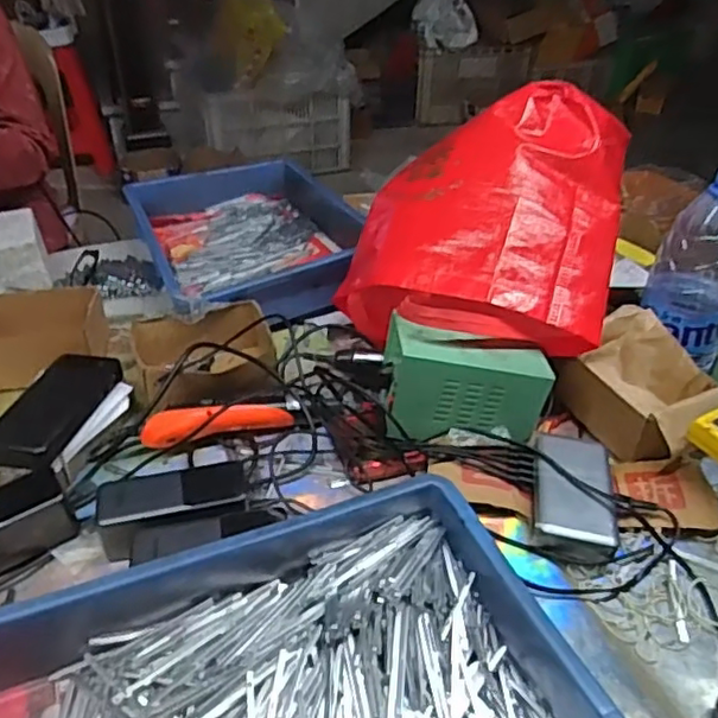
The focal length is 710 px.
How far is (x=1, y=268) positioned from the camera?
96.1cm

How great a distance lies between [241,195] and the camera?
1196mm

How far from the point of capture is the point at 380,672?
0.49 metres

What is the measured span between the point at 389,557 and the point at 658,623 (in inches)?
9.08

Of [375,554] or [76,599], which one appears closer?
[76,599]

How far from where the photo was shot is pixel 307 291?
0.90 meters

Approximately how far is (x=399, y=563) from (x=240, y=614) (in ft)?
0.42

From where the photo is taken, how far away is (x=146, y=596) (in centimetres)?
53.9

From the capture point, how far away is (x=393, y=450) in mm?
693

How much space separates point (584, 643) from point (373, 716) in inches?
7.31

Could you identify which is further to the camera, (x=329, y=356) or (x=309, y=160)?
(x=309, y=160)

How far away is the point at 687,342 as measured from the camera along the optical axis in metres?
0.79

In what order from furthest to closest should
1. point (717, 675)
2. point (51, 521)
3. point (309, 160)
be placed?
point (309, 160) > point (51, 521) > point (717, 675)

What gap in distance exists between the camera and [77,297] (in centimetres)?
85.3

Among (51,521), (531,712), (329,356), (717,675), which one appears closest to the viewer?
(531,712)

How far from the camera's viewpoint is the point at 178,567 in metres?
0.53

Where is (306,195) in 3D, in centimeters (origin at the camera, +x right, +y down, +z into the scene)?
(-8.5, -26.6, 115.2)

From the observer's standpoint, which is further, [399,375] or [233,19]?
[233,19]

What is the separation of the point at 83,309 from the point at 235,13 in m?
1.67

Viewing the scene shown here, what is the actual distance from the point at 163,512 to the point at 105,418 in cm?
16.8

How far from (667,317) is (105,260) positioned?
758mm

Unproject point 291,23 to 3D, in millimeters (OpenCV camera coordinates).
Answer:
(-233, -1161, 2450)

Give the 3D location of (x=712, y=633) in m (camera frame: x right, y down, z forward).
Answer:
(0.289, 0.224, 0.573)
